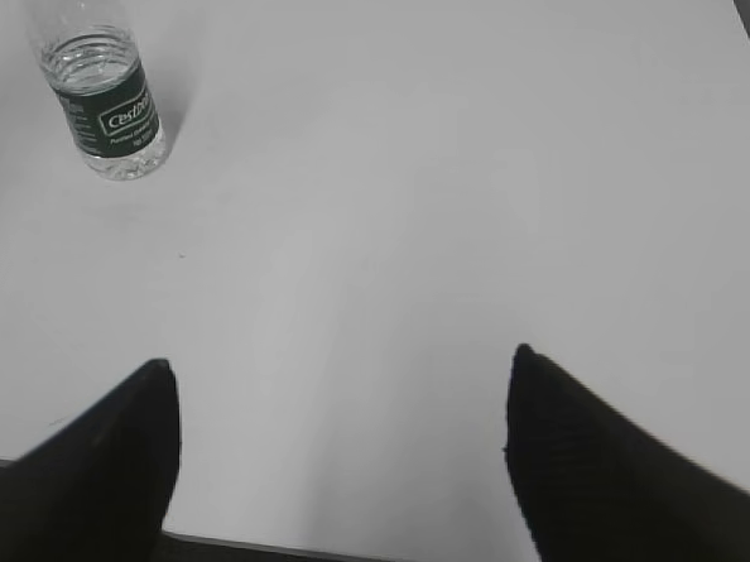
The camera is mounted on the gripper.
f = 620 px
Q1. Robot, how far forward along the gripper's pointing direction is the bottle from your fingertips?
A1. 28.2 cm

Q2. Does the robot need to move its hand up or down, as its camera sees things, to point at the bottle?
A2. up

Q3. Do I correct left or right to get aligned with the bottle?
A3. left

